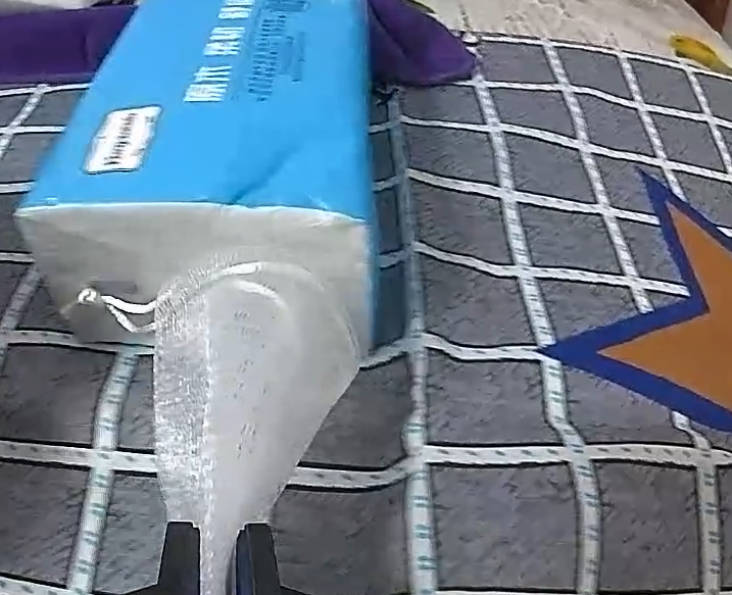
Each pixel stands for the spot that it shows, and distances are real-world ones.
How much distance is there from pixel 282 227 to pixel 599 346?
10.7cm

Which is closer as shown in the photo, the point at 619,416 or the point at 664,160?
the point at 619,416

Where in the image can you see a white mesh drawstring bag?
[246,382]

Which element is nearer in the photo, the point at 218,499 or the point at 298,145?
the point at 218,499

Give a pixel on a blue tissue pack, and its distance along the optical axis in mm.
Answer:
(215, 127), 154 mm

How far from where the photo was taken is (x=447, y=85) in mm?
281

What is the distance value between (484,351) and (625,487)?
0.057 m

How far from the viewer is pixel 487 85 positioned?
0.283 m

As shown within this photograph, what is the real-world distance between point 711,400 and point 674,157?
0.140 meters

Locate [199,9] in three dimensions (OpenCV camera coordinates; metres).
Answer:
(-0.054, -0.106, 0.206)

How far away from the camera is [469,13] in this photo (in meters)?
0.359

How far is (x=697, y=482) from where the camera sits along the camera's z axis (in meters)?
0.151

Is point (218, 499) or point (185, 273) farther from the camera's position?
point (185, 273)

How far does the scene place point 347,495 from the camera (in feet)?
0.490

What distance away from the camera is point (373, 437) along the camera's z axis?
160 millimetres

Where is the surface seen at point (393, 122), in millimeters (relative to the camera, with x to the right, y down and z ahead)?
(14, -72, 257)

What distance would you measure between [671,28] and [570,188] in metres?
0.277

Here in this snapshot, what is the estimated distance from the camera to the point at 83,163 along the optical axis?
146 mm

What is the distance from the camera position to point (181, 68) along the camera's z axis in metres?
0.175
